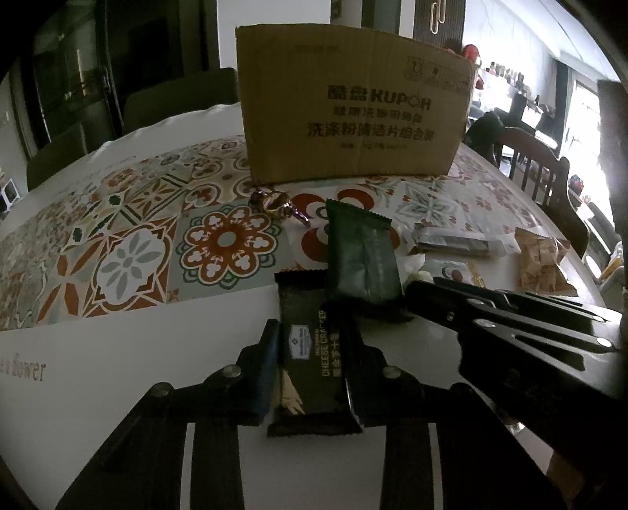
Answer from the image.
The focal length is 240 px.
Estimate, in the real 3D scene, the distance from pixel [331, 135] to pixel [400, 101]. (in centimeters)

7.2 centimeters.

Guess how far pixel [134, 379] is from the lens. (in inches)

4.0 inches.

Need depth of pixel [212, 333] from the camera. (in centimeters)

12.6 centimeters.

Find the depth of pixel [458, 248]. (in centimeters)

15.9 centimeters.

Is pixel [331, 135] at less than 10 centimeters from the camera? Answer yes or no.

No.

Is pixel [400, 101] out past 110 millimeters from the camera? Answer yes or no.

Yes.

